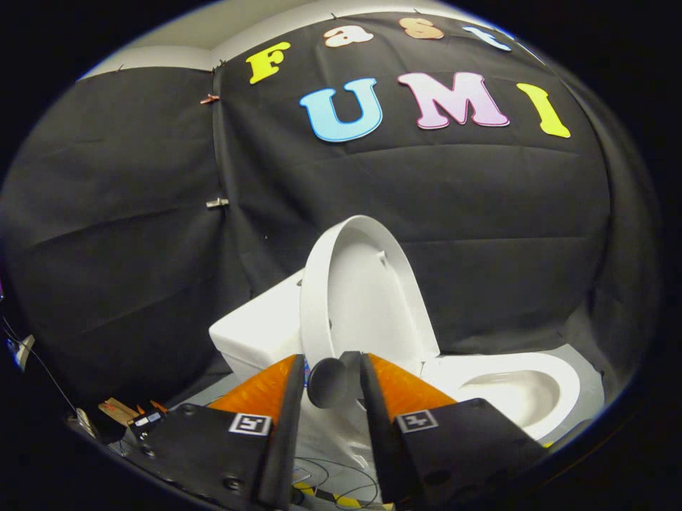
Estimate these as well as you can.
> Give the depth of the spot at (315, 182) relative to the camera.
Close to 79.8 cm.
> ok so the spot at (169, 241) and the spot at (220, 266), which one is further away from the camera in this shot
I'd go with the spot at (220, 266).
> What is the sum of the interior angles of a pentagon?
The interior angles of a pentagon sum to 540 degrees.
> Ranking the white ceramic tank at (257, 329) and the spot at (185, 269) by distance from the camera, which comes out farther?
The spot at (185, 269) is further.
> Compute the norm of the vector from the spot at (169, 241) to the white ceramic tank at (257, 329).
Best guess: 78.5 cm.
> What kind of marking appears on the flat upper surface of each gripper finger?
A square black-and-white marker
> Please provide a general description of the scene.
A white toilet with its lid raised stands before a backdrop of dark fabric. Large colorful letters are attached to the upper part of the backdrop. Two gripper fingers extend into the view from below, and some cables and small items lie on the floor.
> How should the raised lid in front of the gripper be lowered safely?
Hold the lid near its free edge and lower it slowly so that it does not slam.
